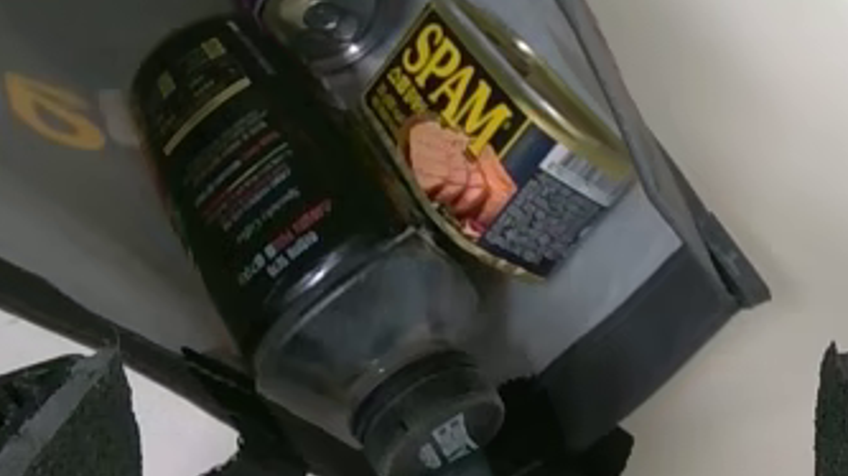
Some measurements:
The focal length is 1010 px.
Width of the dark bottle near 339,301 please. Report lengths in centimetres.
5.7 centimetres
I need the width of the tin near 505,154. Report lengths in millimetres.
56 millimetres
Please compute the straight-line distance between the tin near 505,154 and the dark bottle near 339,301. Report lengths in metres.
0.064 metres
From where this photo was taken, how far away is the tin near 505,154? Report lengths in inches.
11.4 inches
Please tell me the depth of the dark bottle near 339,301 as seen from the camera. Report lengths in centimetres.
27.1 centimetres
